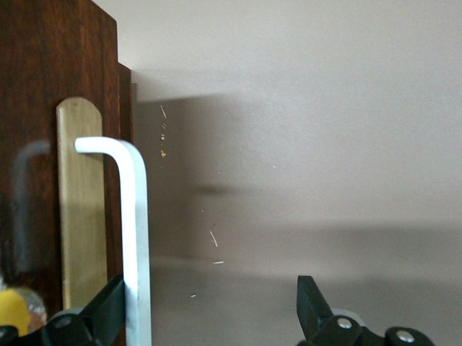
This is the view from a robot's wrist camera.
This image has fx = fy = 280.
### The gripper must shift which way to line up with the white handle near (134, 238), left or right?
From what I can see, left.

### Which vertical adjustment, up or down in the camera picture, aims the jaws straight at the white handle near (134, 238)?
Looks like up.

